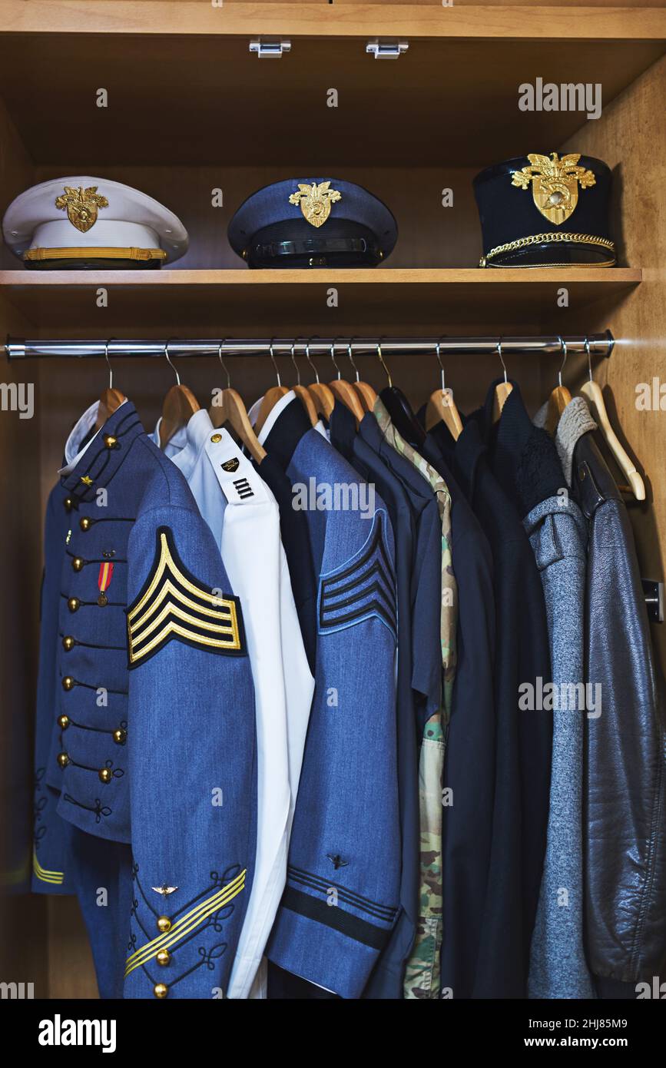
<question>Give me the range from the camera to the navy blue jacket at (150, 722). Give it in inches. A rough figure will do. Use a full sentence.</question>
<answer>Relative to the camera, the navy blue jacket at (150, 722) sits at a depth of 68 in.</answer>
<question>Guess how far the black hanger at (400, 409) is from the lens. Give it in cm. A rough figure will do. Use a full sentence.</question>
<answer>From the lens, the black hanger at (400, 409) is about 197 cm away.</answer>
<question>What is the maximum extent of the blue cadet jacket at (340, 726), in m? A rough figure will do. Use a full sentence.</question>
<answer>In real life, the blue cadet jacket at (340, 726) is about 0.79 m long.</answer>
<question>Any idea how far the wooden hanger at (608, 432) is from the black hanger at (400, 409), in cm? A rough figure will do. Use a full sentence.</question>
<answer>The direct distance between the wooden hanger at (608, 432) and the black hanger at (400, 409) works out to 30 cm.</answer>
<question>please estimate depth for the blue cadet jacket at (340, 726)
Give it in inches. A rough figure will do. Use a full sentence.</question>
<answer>The distance between the lens and the blue cadet jacket at (340, 726) is 71 in.</answer>
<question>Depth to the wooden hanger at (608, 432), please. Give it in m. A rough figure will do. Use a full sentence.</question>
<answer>The distance between the lens and the wooden hanger at (608, 432) is 1.98 m.</answer>
